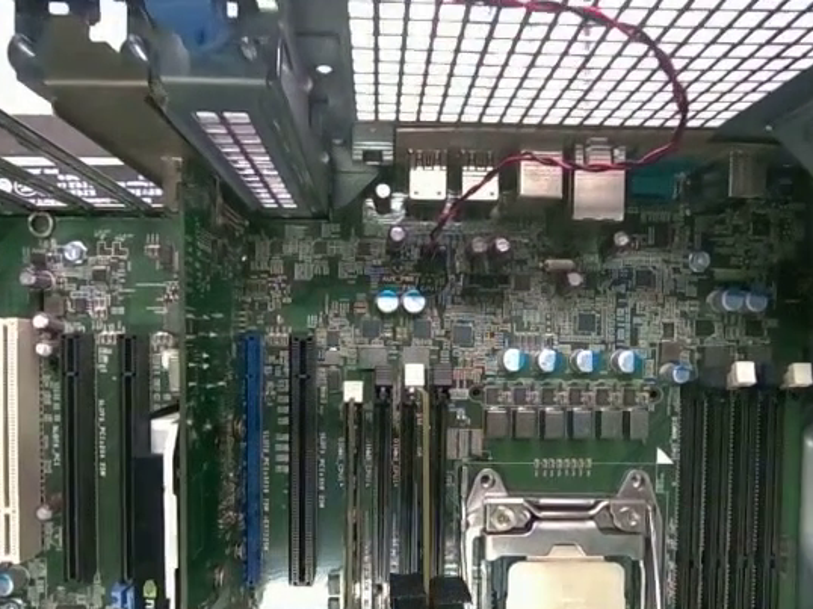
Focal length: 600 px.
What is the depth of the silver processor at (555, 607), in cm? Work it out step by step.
Real span ≈ 4.4 cm
Endpoints: (505, 607), (626, 607)
Span in pixels = 626 − 505 = 121 px
Depth = focal length × real span ÷ span in pixels = 600 × 4.4 ÷ 121 = 21.8 cm
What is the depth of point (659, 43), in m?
0.131
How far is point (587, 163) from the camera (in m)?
0.190
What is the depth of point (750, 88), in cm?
15.5
